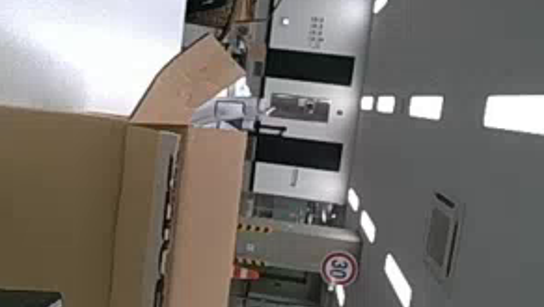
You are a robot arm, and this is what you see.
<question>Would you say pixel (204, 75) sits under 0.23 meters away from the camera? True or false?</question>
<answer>false</answer>
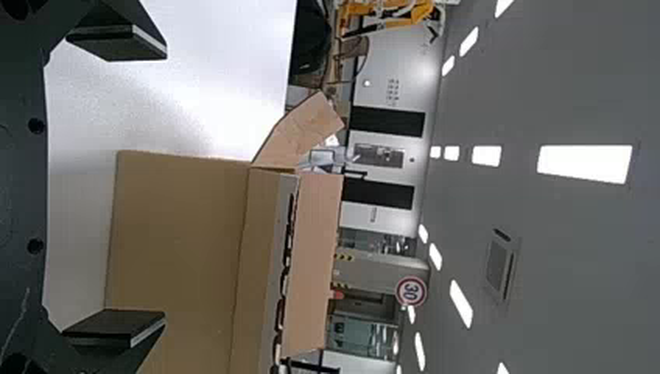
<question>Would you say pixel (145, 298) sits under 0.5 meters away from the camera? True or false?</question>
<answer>true</answer>
